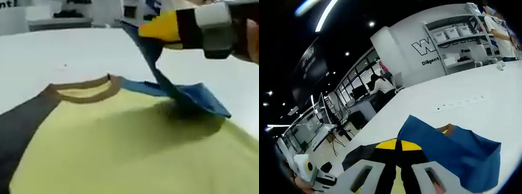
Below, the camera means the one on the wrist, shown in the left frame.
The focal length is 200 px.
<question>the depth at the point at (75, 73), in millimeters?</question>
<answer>Its depth is about 421 millimeters.</answer>
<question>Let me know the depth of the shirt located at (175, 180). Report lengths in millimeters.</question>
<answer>194 millimeters, roughly.</answer>
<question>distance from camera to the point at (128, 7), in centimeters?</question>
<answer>Approximately 287.2 centimeters.</answer>
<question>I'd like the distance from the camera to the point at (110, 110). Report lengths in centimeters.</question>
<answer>I'd estimate 29.5 centimeters.</answer>
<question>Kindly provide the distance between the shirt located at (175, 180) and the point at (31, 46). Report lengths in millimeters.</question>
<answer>It's about 632 millimeters.</answer>
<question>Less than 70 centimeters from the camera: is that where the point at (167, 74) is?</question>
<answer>Yes</answer>
